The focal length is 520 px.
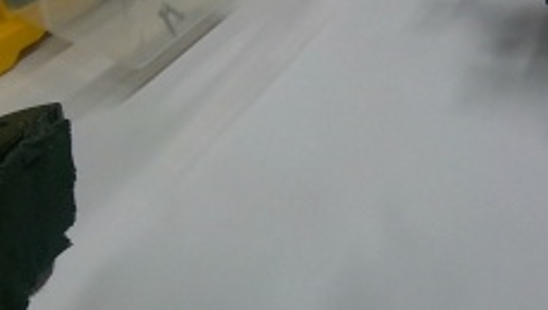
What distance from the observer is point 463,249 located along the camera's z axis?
0.825 ft

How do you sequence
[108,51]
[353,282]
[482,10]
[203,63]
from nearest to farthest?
[353,282] < [108,51] < [203,63] < [482,10]

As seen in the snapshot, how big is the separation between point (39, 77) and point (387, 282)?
0.23 meters

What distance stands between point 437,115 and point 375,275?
0.403 feet

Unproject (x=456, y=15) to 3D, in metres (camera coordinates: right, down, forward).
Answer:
(0.144, -0.111, 0.400)

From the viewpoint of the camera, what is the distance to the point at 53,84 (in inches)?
12.16

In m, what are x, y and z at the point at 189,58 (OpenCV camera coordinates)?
(-0.056, -0.064, 0.337)

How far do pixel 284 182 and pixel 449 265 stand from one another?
88mm

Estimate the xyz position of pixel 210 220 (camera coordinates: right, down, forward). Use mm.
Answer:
(-30, 31, 250)

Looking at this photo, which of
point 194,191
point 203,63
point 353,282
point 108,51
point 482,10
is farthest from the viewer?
point 482,10

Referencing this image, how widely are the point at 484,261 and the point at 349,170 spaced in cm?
7.9

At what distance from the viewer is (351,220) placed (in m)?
0.26

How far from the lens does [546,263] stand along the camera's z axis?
0.818ft

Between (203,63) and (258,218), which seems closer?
(258,218)

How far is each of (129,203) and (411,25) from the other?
249 mm

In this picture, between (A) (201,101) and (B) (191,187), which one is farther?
(A) (201,101)

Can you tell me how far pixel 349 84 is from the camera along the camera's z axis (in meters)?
0.33

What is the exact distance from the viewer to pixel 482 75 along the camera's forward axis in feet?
1.14

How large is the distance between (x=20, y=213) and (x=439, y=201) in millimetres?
230

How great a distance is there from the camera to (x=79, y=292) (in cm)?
22.1

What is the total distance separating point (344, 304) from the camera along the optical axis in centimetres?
22.8

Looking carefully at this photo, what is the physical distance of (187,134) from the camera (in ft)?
0.95

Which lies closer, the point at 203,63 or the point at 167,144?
the point at 167,144
